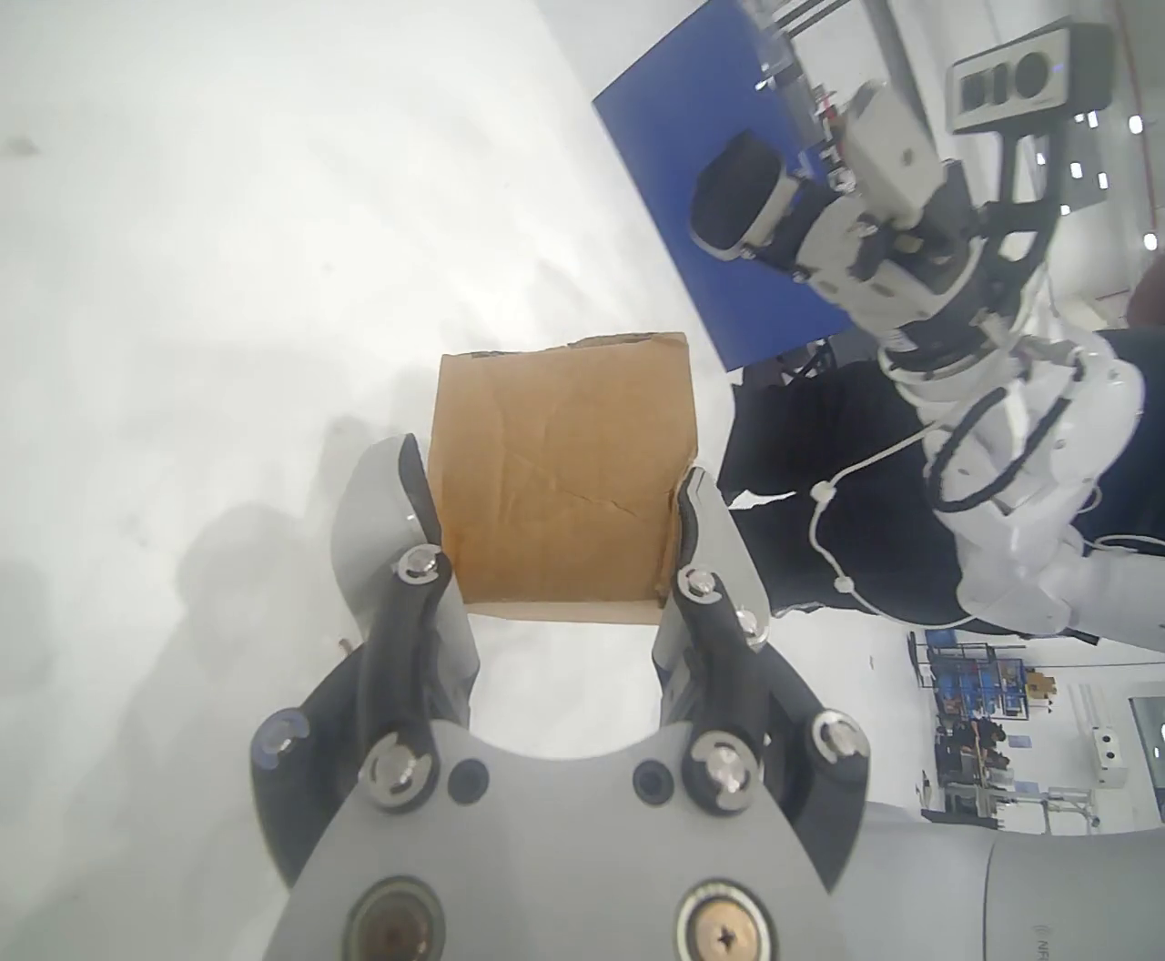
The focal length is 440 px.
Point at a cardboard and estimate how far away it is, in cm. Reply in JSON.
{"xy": [560, 459], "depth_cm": 12.6}
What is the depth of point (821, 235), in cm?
22.2
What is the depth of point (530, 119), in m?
0.349
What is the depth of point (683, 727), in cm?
6.7
